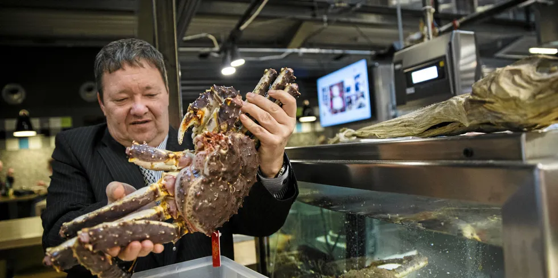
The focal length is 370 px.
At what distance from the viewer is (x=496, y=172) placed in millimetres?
611

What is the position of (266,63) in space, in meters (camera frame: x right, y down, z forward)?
(-0.28, -1.72, 8.45)

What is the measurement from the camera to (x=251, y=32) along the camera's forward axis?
713 centimetres

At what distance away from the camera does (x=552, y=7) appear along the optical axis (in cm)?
474

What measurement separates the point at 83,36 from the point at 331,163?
6873 millimetres

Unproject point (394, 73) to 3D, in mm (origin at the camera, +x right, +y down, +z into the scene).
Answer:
(1035, -588, 3307)

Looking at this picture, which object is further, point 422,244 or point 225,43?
point 225,43

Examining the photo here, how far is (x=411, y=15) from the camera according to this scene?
21.2 ft

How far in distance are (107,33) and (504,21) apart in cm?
759

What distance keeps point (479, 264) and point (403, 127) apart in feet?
1.22

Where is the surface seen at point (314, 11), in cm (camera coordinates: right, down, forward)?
(56, -202, 587)

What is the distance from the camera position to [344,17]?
6102 mm

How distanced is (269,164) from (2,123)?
323 inches

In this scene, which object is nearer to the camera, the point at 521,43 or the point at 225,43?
the point at 225,43

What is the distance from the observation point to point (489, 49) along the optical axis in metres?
9.29

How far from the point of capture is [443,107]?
32.5 inches

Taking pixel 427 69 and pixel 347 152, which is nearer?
pixel 347 152

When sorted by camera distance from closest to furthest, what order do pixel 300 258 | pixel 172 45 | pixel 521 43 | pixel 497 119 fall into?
pixel 497 119 < pixel 300 258 < pixel 172 45 < pixel 521 43

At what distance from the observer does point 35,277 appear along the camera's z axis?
2.95m

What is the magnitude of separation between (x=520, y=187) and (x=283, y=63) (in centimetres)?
831

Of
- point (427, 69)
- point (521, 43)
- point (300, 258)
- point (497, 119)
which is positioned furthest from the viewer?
point (521, 43)

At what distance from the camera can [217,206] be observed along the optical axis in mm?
792

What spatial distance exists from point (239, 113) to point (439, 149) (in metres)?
0.44
